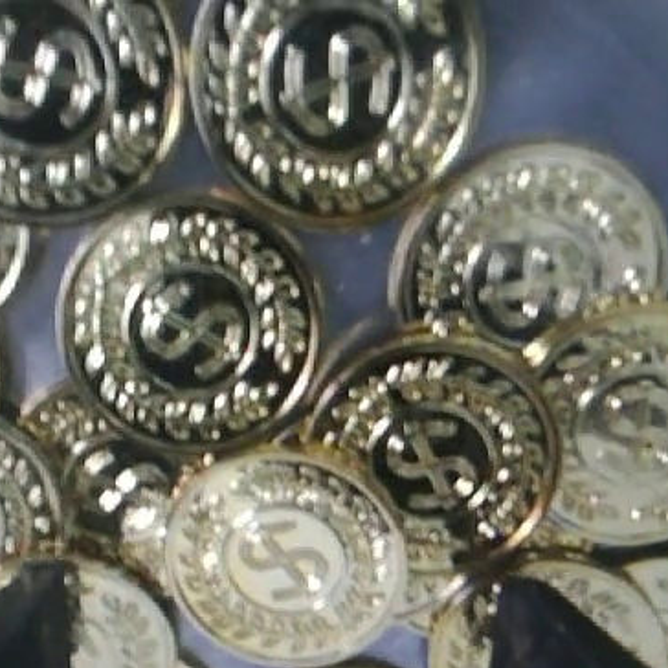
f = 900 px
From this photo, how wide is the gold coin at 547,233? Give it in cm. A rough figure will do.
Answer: 2cm wide.
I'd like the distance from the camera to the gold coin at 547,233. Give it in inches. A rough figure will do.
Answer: Depth: 4in.
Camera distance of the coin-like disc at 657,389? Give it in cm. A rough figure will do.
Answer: I'd say 12cm.
